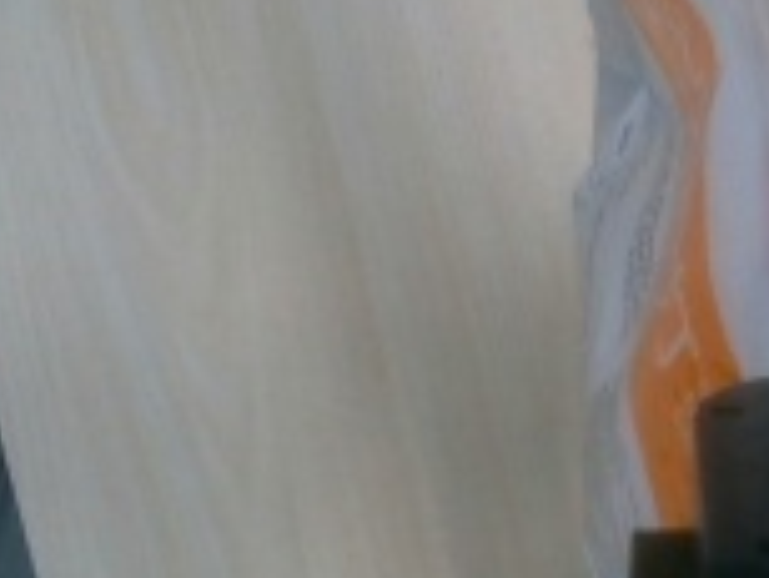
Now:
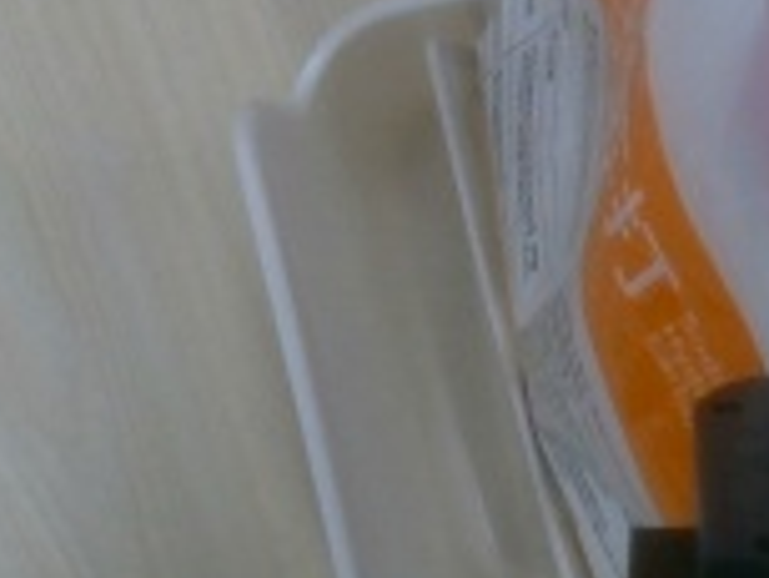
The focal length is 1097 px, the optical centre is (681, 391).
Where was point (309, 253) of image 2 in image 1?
out of view
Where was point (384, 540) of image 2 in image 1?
out of view
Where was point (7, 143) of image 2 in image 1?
out of view
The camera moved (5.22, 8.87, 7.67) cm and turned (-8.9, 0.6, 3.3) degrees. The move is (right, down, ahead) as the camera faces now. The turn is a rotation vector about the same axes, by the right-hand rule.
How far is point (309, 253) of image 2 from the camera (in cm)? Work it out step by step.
Match in image 1: out of view, so can't triangulate
Depth by eye ~ 18.2 cm
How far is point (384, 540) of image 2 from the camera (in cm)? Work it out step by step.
Match in image 1: out of view, so can't triangulate
Depth by eye ~ 19.5 cm
